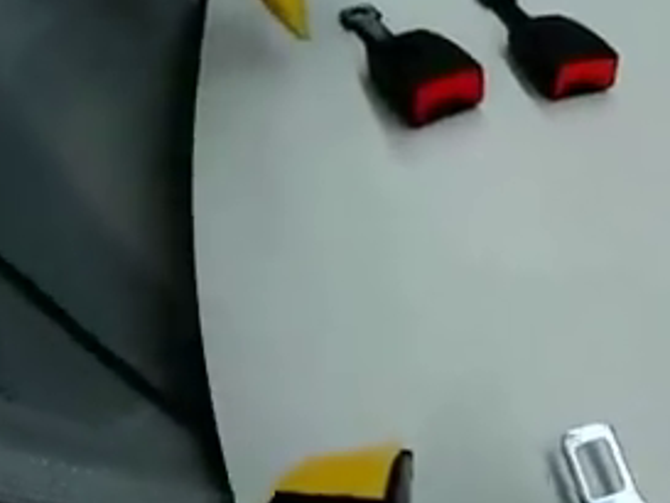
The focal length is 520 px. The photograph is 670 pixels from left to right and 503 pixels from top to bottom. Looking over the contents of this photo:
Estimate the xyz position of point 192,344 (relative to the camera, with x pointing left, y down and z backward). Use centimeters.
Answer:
(7.4, 4.5, -25.3)

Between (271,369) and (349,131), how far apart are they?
144 millimetres

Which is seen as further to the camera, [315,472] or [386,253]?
[386,253]

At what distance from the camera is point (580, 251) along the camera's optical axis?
8.78 inches

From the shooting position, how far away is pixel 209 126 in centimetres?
31.8

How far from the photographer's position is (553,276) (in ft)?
0.716

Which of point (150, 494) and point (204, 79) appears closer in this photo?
point (150, 494)

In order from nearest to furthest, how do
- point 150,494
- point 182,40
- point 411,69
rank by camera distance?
point 150,494
point 411,69
point 182,40

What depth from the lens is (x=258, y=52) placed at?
0.359 meters

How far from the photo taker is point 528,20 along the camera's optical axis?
306mm

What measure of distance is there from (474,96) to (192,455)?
0.765ft

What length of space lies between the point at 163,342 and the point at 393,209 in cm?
13.3

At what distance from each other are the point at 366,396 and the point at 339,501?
118 mm

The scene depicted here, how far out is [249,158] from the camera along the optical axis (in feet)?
0.964

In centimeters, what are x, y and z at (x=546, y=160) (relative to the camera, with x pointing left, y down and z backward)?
(-11.2, -4.9, -25.9)

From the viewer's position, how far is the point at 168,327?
0.253m

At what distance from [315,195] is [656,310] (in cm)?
17.6

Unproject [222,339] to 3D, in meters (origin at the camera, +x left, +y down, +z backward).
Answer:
(0.053, 0.038, -0.229)

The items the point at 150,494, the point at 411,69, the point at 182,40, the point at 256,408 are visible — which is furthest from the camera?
the point at 182,40

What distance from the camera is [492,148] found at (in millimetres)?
270

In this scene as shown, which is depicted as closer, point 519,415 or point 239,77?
point 519,415

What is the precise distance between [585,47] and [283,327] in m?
0.235

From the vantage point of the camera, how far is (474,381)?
0.198 m
